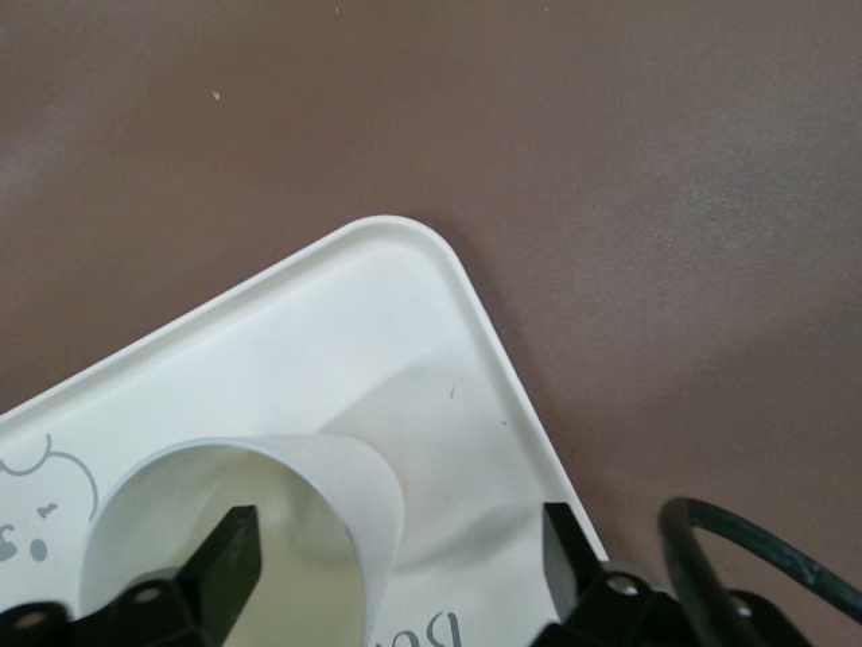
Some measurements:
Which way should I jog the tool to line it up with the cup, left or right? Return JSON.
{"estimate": "left"}
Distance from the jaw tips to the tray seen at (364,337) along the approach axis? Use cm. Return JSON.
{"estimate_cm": 5.0}
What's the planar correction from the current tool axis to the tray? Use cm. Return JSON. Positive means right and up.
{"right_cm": -1.6, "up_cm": 5.0}
